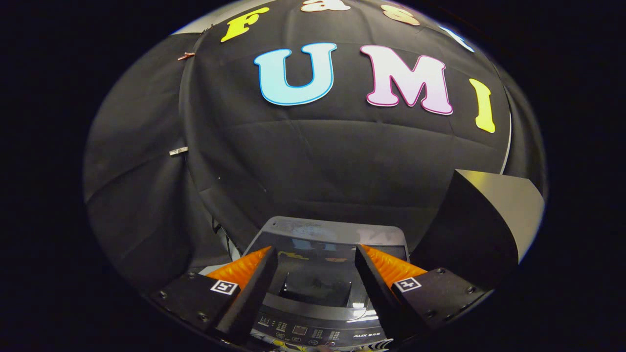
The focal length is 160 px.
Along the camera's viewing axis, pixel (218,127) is 58.4 centimeters out.
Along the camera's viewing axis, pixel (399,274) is 8.5 centimeters out.
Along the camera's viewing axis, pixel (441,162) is 48.0 centimeters out.
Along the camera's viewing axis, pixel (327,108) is 48.7 centimeters out.
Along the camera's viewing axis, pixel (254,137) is 58.3 centimeters out.
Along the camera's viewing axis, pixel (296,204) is 70.5 centimeters out.
